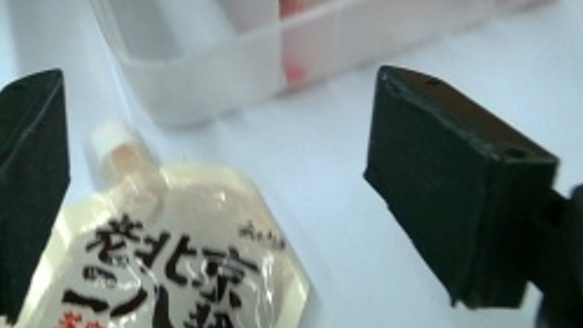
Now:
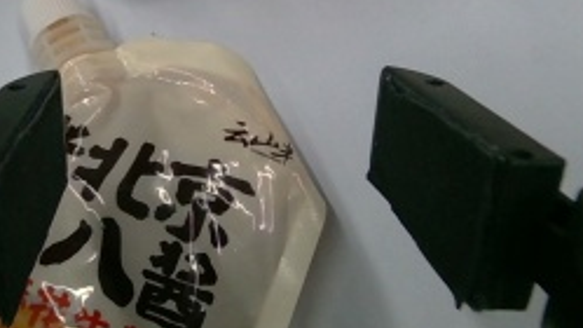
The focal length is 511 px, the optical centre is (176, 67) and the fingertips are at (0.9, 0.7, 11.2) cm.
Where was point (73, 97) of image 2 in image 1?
[130, 202]
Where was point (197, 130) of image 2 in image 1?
[219, 226]
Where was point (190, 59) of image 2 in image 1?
[212, 178]
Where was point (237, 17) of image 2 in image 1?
[244, 148]
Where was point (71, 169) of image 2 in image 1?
[130, 251]
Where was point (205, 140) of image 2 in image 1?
[224, 234]
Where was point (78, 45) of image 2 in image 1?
[133, 165]
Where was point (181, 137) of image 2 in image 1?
[208, 231]
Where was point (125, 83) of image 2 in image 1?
[166, 192]
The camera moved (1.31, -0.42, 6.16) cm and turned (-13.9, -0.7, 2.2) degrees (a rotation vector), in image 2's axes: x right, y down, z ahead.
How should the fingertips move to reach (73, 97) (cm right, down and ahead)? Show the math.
In image 1: (130, 202)
Lens distortion: small
Without the rotation = (130, 202) rotated by (13.9, 0.7, -2.2) degrees = (140, 76)
Shift in x = 140 - 73 = 67 px
Pixels from centre = 140 - 176 = -36 px
Depth = (focal length * move right - pixels from centre * move ahead) / shift = (511 * 1.31 - (-36) * 6.16) / 67 = (669.41 - (-221.76)) / 67 = 891.17 / 67 = 13.3 cm
Right of the camera = (x - centre x) * depth / focal length = (73 - 176) * 13.3 / 511 = -2.7 cm
Down from the camera = (y - centre y) * depth / focal length = (97 - 67) * 13.3 / 511 = 0.8 cm
From the fingertips = (right, down, depth) - fingertips = (-2.7, 0.8, 13.3) - (0.9, 0.7, 11.2) = (-3.6, 0.1, 2.1) cm
Between the fingers? no
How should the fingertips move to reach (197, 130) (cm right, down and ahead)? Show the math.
In image 1: (219, 226)
Lens distortion: small
Without the rotation = (219, 226) rotated by (13.9, 0.7, -2.2) degrees = (227, 96)
Shift in y = 96 - 130 = -34 px
Pixels from centre = 96 - 67 = 29 px
Depth = (focal length * move down - pixels from centre * move ahead) / shift = (511 * (-0.42) - 29 * 6.16) / (-34) = (-214.62 - 178.64) / (-34) = -393.26 / (-34) = 11.6 cm
Right of the camera = (x - centre x) * depth / focal length = (197 - 176) * 11.6 / 511 = 0.5 cm
Down from the camera = (y - centre y) * depth / focal length = (130 - 67) * 11.6 / 511 = 1.4 cm
From the fingertips = (right, down, depth) - fingertips = (0.5, 1.4, 11.6) - (0.9, 0.7, 11.2) = (-0.4, 0.7, 0.4) cm
Between the fingers? yes
